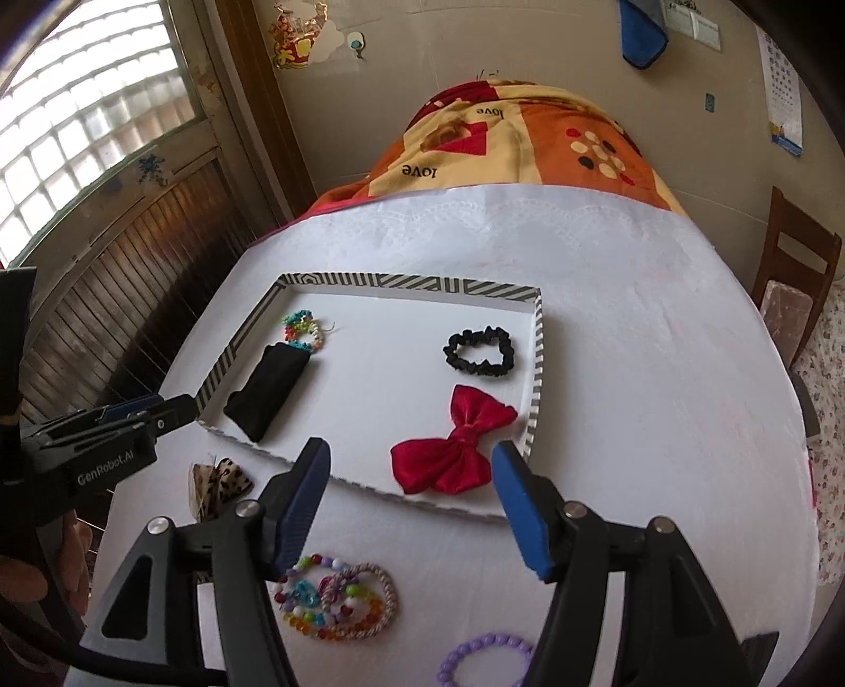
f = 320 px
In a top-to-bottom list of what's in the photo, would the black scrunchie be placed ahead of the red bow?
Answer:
yes
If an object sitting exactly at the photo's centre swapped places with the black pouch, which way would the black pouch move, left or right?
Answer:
right
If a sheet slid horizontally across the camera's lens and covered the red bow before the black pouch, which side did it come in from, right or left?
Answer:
right
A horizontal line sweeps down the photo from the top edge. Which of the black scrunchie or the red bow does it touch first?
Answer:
the black scrunchie
